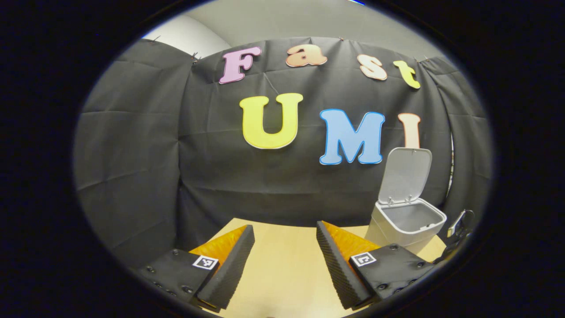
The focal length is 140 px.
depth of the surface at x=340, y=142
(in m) That's 0.718m.
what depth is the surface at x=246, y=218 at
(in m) I'd say 0.872m.
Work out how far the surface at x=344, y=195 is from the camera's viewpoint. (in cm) About 74.8cm.
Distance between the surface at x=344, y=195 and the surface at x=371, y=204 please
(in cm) About 21.0cm apart.
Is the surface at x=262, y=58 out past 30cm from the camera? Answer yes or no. yes
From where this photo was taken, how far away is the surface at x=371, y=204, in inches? Looks like 28.4in.
